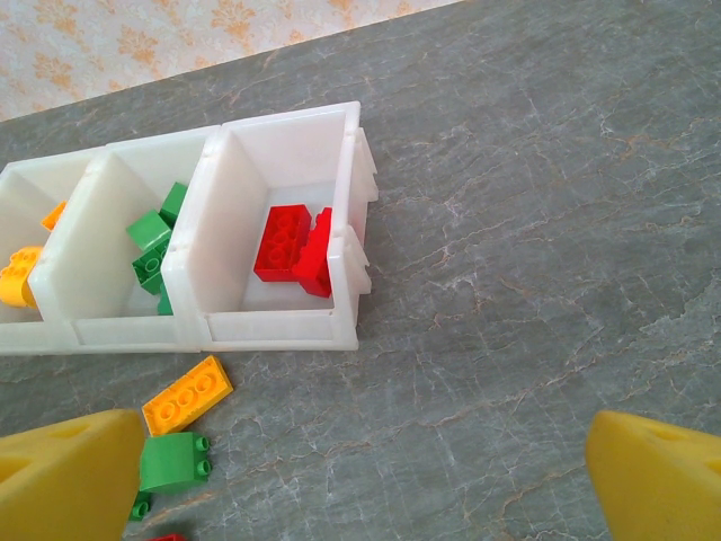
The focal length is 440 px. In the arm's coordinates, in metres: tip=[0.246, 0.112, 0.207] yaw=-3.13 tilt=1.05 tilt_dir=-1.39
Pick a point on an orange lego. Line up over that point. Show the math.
Orange lego: at (204, 386)
Going straight down, the gripper lands at: (465, 504)
Error right in the image ≈ -0.178 m
Error up in the image ≈ 0.081 m
Image right, in the arm's axes = (cos(yaw), sin(yaw)) = (cos(-3.13), sin(-3.13)) = (-1.000, -0.012)
Image up, in the arm's axes = (-sin(yaw), cos(yaw)) = (0.012, -1.000)
Move = error right × image right + error up × image up = -0.178 × (-1.000, -0.012) + 0.081 × (0.012, -1.000) = (0.179, -0.079) m
Target = tip + move = (0.246, 0.112) + (0.179, -0.079) = (0.425, 0.033) m
Distance to move = √(0.179² + (-0.079)²) = 0.196 m
Already lined up (within 0.02 m)? 0.196 ≥ 0.02, so no
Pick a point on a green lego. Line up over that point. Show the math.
Green lego: at (174, 461)
Going straight down, the gripper lands at: (465, 504)
Error right in the image ≈ -0.181 m
Error up in the image ≈ 0.027 m
Image right, in the arm's axes = (cos(yaw), sin(yaw)) = (cos(-3.13), sin(-3.13)) = (-1.000, -0.012)
Image up, in the arm's axes = (-sin(yaw), cos(yaw)) = (0.012, -1.000)
Move = error right × image right + error up × image up = -0.181 × (-1.000, -0.012) + 0.027 × (0.012, -1.000) = (0.181, -0.025) m
Target = tip + move = (0.246, 0.112) + (0.181, -0.025) = (0.427, 0.087) m
Distance to move = √(0.181² + (-0.025)²) = 0.183 m
Already lined up (within 0.02 m)? 0.183 ≥ 0.02, so no
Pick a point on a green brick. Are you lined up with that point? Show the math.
Green brick: at (149, 231)
Going straight down, the gripper lands at: (465, 504)
Error right in the image ≈ -0.249 m
Error up in the image ≈ 0.220 m
Image right, in the arm's axes = (cos(yaw), sin(yaw)) = (cos(-3.13), sin(-3.13)) = (-1.000, -0.012)
Image up, in the arm's axes = (-sin(yaw), cos(yaw)) = (0.012, -1.000)
Move = error right × image right + error up × image up = -0.249 × (-1.000, -0.012) + 0.220 × (0.012, -1.000) = (0.252, -0.217) m
Target = tip + move = (0.246, 0.112) + (0.252, -0.217) = (0.498, -0.105) m
Distance to move = √(0.252² + (-0.217)²) = 0.333 m
Lined up (within 0.02 m)? 0.333 ≥ 0.02, so no
